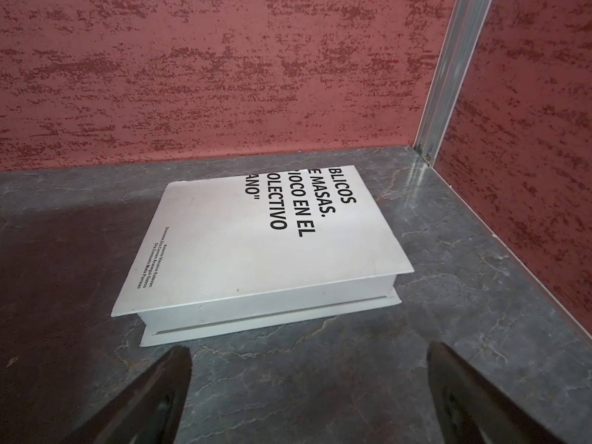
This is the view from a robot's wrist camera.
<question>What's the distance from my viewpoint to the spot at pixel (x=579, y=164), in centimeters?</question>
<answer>23.9 centimeters</answer>
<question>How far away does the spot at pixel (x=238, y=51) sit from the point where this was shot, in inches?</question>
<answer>14.0 inches</answer>
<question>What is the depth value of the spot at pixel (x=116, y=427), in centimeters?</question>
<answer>6.3 centimeters</answer>
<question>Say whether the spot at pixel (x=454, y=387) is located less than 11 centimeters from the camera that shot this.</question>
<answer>yes</answer>
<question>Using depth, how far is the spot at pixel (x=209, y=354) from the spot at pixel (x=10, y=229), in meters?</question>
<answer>0.299 meters</answer>
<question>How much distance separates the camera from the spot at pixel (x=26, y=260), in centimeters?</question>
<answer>26.8 centimeters</answer>
